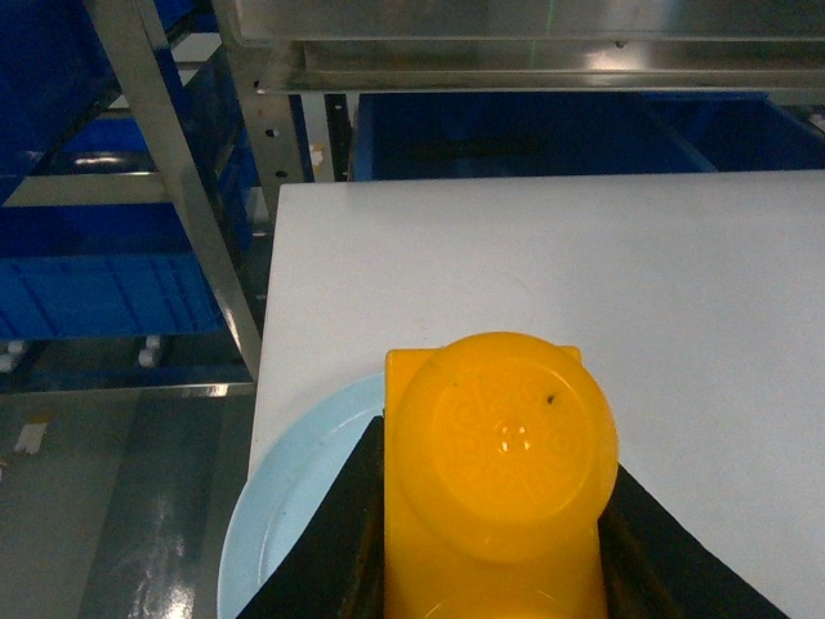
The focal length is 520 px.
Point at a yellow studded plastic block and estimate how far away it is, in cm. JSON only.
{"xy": [503, 463], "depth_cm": 6.2}
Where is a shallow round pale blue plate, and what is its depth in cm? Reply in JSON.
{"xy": [290, 482], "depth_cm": 24.8}
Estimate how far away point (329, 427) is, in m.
0.263
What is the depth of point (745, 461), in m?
0.270
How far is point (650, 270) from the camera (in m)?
0.350
